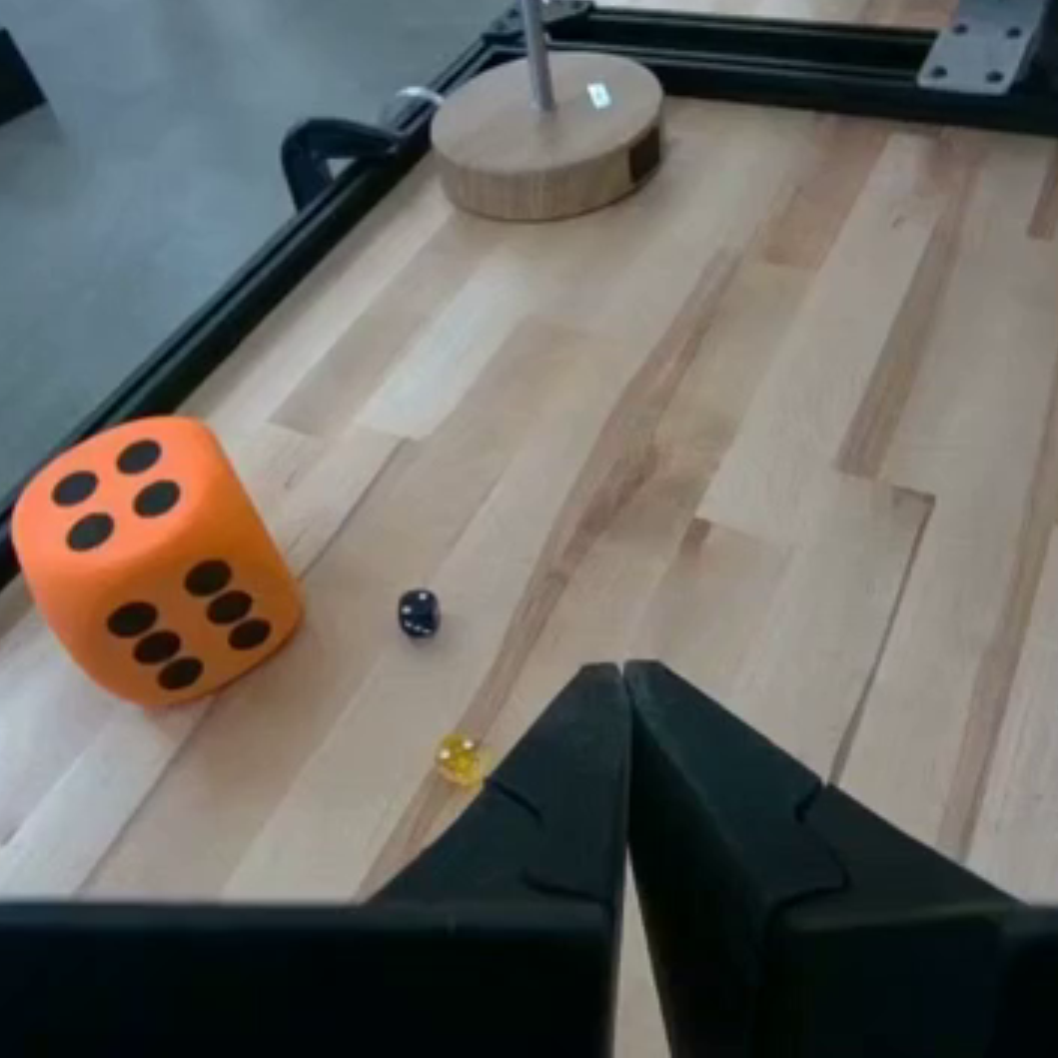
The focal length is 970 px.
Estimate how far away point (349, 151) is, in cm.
59.6
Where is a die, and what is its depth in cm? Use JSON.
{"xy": [157, 576], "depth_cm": 33.3}
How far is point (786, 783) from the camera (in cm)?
7.6
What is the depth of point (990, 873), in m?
0.299
